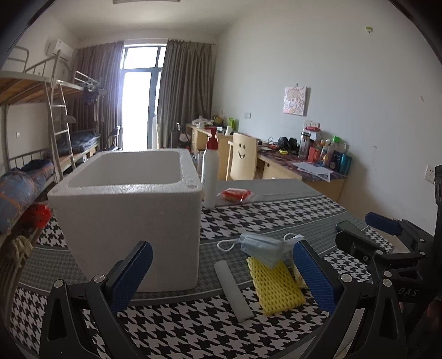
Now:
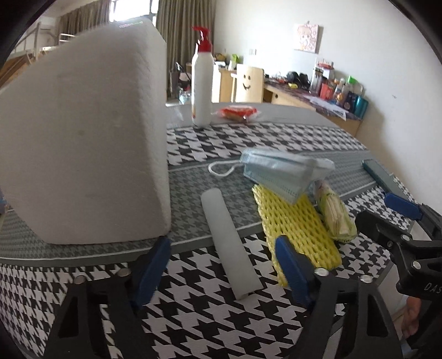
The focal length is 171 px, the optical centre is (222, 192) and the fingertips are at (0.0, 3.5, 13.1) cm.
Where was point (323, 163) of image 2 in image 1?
[291, 241]
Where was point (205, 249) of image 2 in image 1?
[219, 296]
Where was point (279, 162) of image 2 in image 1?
[263, 244]
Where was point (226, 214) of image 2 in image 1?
[231, 276]
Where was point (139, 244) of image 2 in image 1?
[176, 293]
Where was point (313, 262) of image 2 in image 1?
[285, 301]
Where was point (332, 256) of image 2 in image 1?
[298, 297]
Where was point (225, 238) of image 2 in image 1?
[230, 289]
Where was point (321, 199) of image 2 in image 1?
[292, 263]
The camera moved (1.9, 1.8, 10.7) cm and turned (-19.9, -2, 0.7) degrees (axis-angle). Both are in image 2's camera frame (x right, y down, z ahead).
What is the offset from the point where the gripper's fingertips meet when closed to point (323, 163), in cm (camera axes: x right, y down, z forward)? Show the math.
In image 1: (291, 241)
Lens distortion: too large to triangulate
Estimated depth ≈ 14.8 cm
Right of the camera ≈ 10.1 cm
Down from the camera ≈ -2.9 cm
Offset = (right, down, depth) - fingertips = (10.1, -2.9, 14.8) - (0.0, 3.5, 13.1) = (10.1, -6.4, 1.7) cm
Would the fingertips close on that exact spot? no
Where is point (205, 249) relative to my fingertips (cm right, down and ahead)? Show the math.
In image 1: (219, 296)
Lens distortion: too large to triangulate
Estimated depth ≈ 14.0 cm
Right of the camera ≈ -1.4 cm
Down from the camera ≈ 4.9 cm
Offset = (right, down, depth) - fingertips = (-1.4, 4.9, 14.0) - (0.0, 3.5, 13.1) = (-1.4, 1.4, 0.9) cm
Would the fingertips close on that exact spot? maybe
